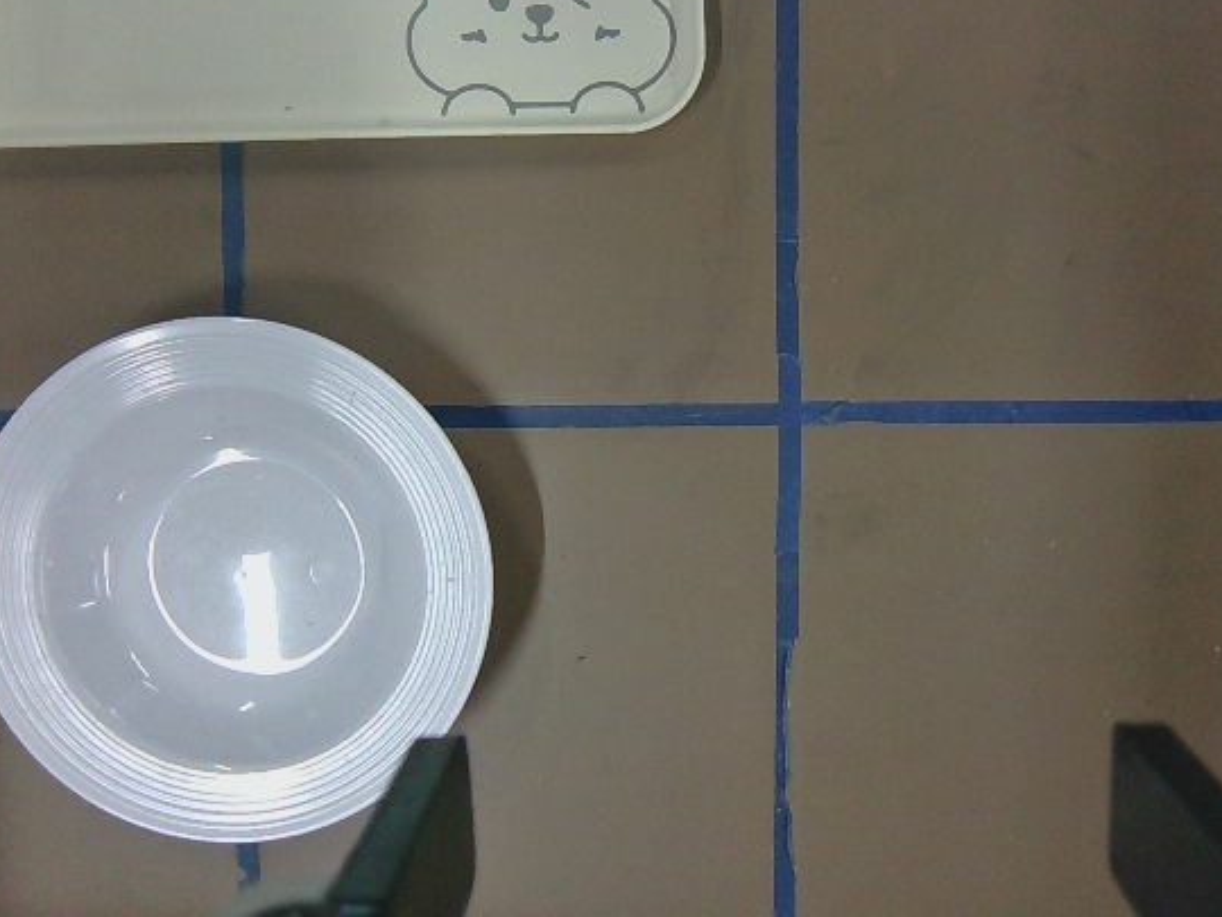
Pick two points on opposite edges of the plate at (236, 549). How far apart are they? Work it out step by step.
Physical span ≈ 22.6 cm
Edge pixels: (234, 320), (234, 841)
Span in pixels = 841 - 320 = 521 px
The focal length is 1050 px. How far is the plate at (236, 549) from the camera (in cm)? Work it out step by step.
Distance from the camera = focal length · physical span / span in pixels = 1050 · 22.6 / 521 = 45.5 cm
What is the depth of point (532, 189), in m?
0.466
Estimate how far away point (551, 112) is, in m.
0.462
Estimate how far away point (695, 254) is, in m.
0.468
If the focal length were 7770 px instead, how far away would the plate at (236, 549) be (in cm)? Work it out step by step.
Distance from the camera = focal length · physical span / span in pixels = 7770 · 22.6 / 521 = 337.0 cm
